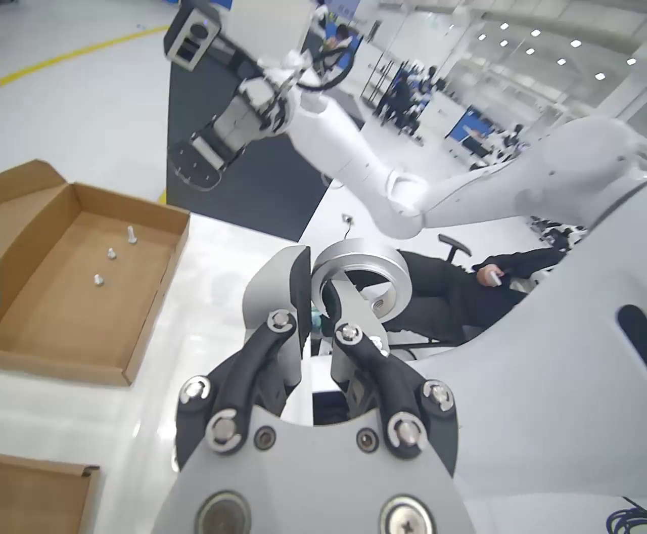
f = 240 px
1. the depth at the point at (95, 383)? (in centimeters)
32 cm
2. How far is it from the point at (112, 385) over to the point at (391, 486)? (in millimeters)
428 mm
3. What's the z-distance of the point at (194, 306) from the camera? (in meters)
0.45 m
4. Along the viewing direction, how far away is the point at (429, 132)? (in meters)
5.80 m
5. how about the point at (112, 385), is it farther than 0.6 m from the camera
nope
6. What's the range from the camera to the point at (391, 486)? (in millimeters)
51 mm
